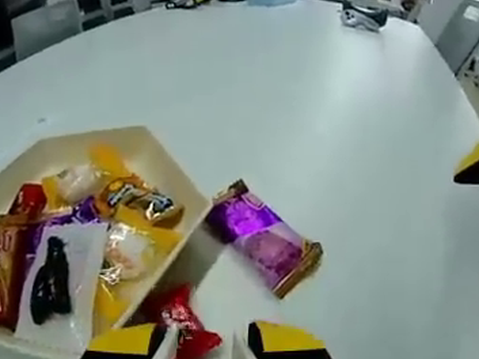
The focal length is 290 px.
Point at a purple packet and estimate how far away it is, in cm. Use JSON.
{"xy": [242, 222], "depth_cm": 18.2}
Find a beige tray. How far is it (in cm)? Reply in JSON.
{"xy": [52, 154], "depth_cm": 25.1}
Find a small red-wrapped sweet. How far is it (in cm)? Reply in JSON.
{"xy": [166, 308], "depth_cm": 14.6}
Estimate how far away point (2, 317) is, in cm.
13.4
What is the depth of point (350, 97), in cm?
33.5
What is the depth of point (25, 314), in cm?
13.7
